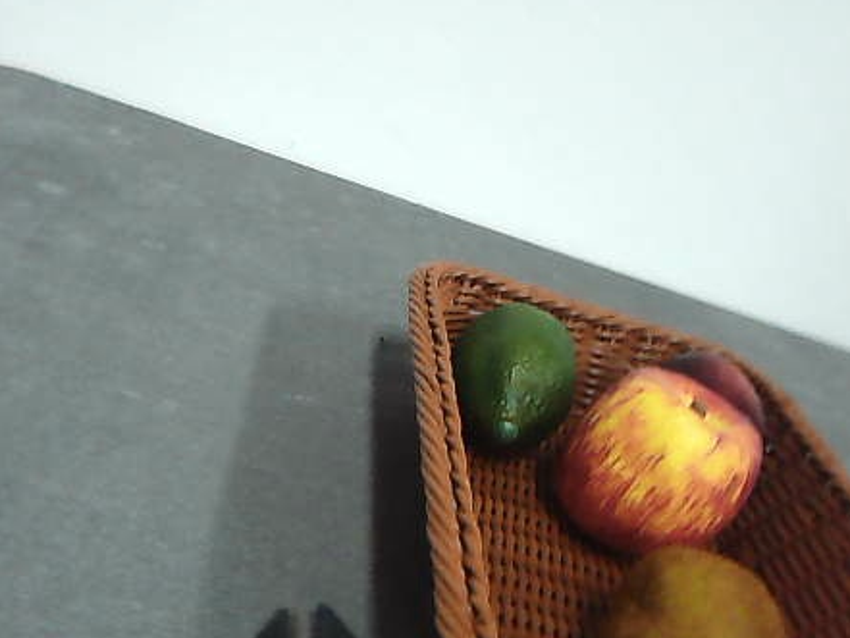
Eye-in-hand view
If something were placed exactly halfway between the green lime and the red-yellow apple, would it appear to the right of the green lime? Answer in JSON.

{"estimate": "yes"}

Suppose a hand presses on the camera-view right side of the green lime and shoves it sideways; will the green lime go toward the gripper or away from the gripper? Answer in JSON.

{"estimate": "toward the gripper"}

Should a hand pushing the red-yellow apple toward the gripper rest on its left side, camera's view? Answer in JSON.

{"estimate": "no"}

